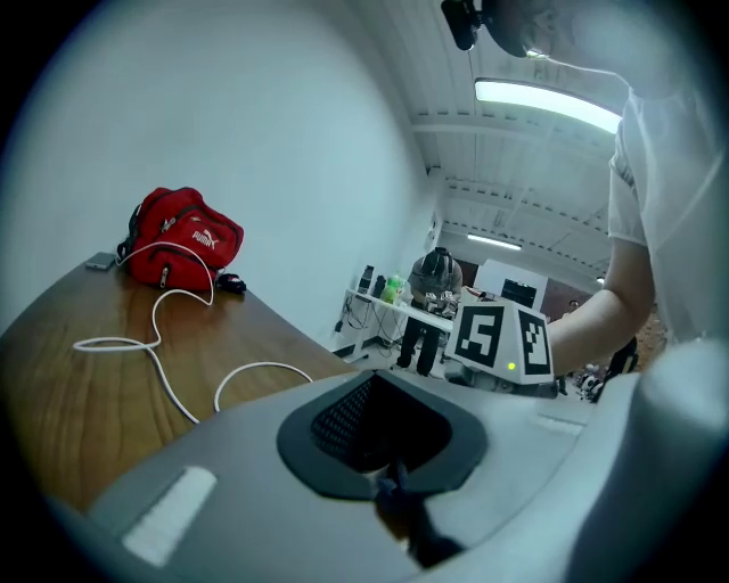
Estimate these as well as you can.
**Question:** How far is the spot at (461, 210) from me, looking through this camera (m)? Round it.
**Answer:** 3.29 metres.

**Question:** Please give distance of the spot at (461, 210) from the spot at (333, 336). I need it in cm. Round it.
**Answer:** 364 centimetres.

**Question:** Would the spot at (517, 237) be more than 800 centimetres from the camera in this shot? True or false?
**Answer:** False.

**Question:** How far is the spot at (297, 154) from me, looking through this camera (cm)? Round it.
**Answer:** 72 centimetres.

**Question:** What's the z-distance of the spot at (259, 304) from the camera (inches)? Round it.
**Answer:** 19 inches.

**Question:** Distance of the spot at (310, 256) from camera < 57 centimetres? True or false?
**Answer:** False.

